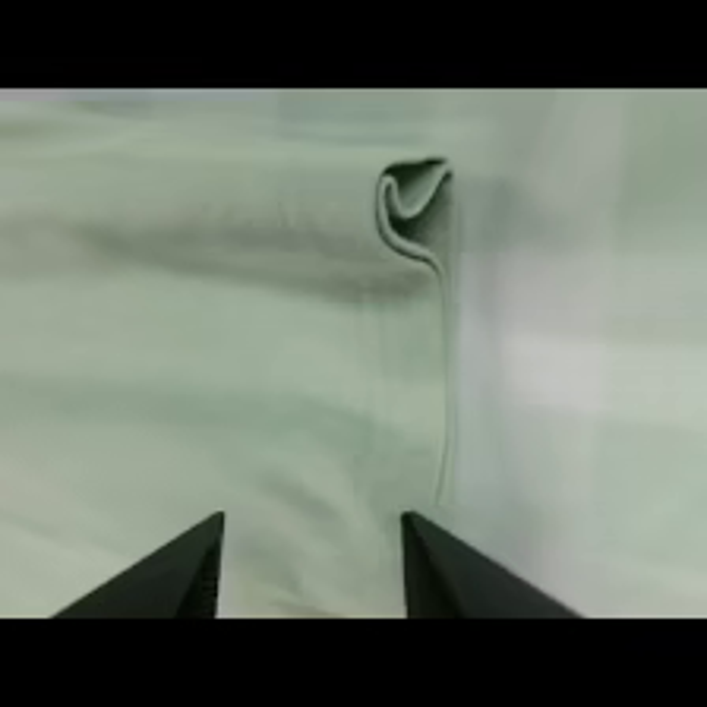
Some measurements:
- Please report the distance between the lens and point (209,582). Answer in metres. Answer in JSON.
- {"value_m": 0.175}
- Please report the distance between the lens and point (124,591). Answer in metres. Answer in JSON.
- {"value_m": 0.140}
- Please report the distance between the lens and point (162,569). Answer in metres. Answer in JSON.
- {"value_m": 0.152}
